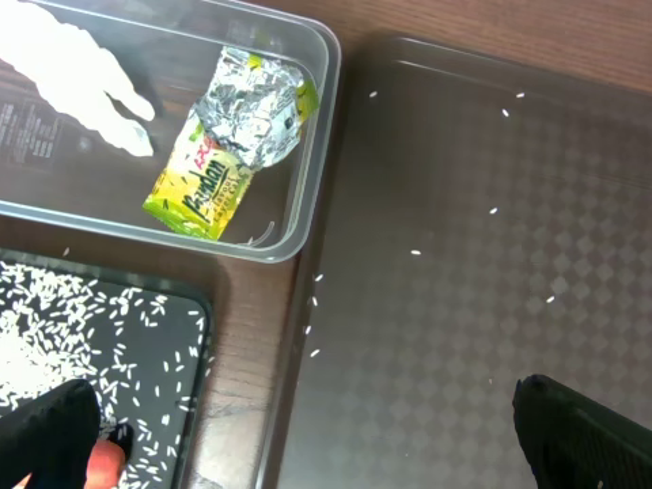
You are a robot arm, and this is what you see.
To grasp the black tray located at (x=504, y=265), the jaws have to slide right.
The fingertips would draw even with the black tray located at (x=504, y=265) after a forward move of 21.2cm.
